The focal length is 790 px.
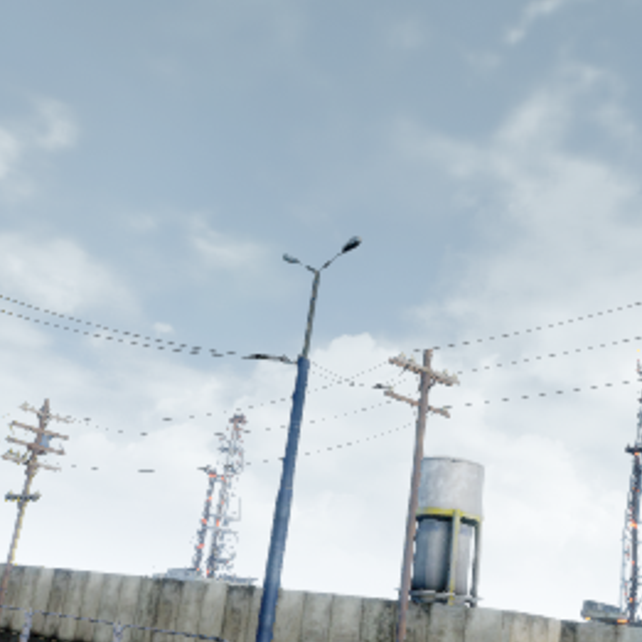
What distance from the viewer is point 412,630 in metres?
22.3

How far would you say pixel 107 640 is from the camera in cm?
3071

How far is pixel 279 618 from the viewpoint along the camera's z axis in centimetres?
2560

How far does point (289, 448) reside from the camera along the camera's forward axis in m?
15.2

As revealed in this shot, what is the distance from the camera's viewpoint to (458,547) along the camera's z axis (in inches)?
1692

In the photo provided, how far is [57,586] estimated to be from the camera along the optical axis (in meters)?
34.0

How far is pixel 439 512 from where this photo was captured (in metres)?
43.2

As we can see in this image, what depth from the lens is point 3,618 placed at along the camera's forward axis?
35750 mm

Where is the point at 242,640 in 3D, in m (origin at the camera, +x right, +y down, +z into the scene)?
(-2.65, 11.28, 26.27)

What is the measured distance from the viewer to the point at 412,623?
2236 centimetres
